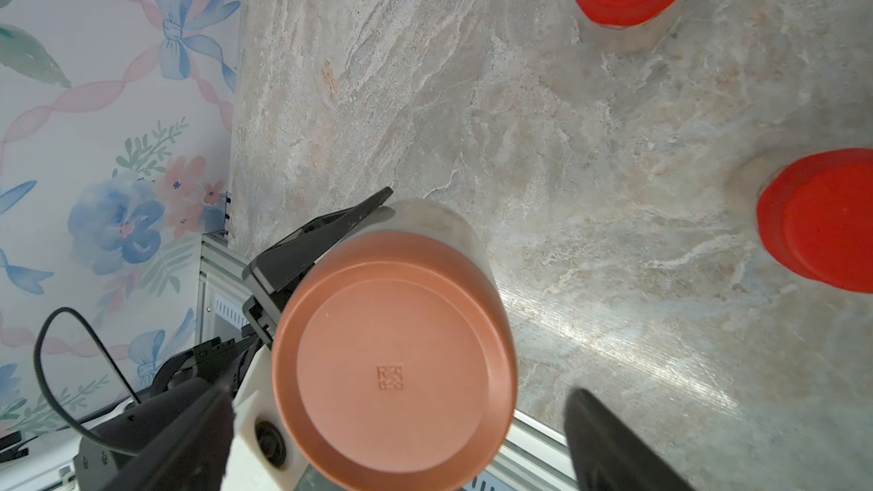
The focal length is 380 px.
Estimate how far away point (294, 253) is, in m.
0.201
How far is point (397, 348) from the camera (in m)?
0.119
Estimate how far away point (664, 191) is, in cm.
34.3
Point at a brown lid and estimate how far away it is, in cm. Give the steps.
Position in the image: (395, 370)
Edges: (273, 366), (515, 366)
Size in the image = 515 - 273 = 242 px
Actual size: about 7.7 cm
Depth = focal length * actual size / size in the image = 380 * 7.7 / 242 = 12.1 cm
